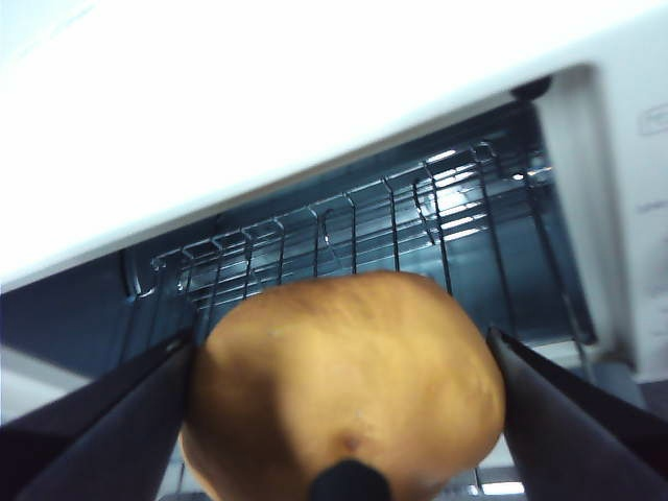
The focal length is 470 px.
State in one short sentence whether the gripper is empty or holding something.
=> The gripper is holding a rounded, yellowish-brown object.
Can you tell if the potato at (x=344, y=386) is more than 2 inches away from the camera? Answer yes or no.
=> yes
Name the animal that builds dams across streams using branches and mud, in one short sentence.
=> Beavers build dams from branches and mud.
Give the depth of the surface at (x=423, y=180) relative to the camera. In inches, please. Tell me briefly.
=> Estimated at 11.6 inches.
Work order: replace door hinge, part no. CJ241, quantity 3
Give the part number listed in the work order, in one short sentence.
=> The part number is CJ241.
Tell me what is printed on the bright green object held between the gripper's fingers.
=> It's yellowish-brown, not green, with no visible print.
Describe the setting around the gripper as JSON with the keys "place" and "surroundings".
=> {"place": "in front of a white appliance or frame with an opening", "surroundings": "dark metal wire racks inside the opening"}
